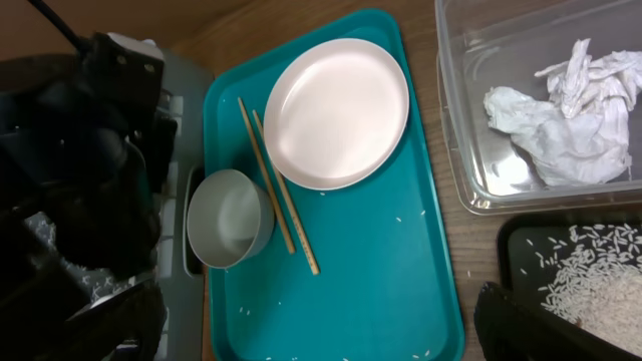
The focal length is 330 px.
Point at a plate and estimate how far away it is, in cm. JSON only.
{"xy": [339, 99], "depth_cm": 40.2}
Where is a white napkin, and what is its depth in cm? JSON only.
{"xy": [569, 129], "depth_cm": 25.8}
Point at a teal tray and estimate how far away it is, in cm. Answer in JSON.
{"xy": [371, 311], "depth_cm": 34.2}
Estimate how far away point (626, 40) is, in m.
0.28
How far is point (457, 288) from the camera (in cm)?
31.1
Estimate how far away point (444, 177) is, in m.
0.33
